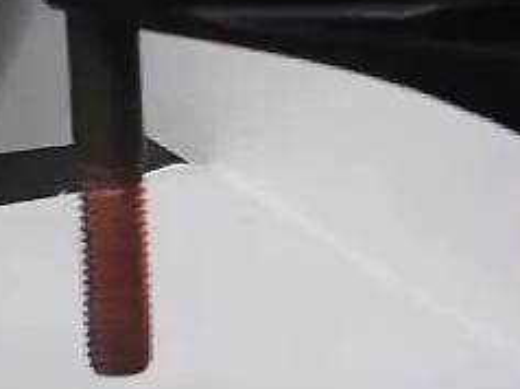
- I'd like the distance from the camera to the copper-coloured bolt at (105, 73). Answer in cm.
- 13 centimeters
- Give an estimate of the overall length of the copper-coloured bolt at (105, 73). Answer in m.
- 0.04 meters
